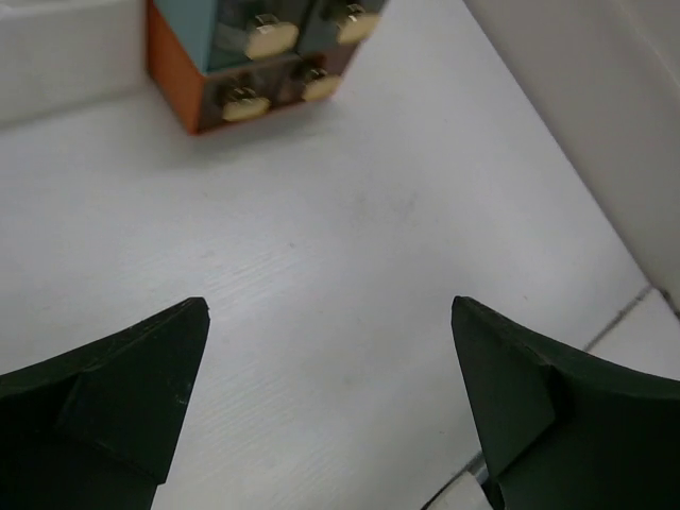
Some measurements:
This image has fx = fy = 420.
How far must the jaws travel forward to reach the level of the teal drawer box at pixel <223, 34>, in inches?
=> 7.9 inches.
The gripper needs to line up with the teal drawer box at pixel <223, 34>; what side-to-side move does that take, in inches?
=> 2.8 inches to the left.
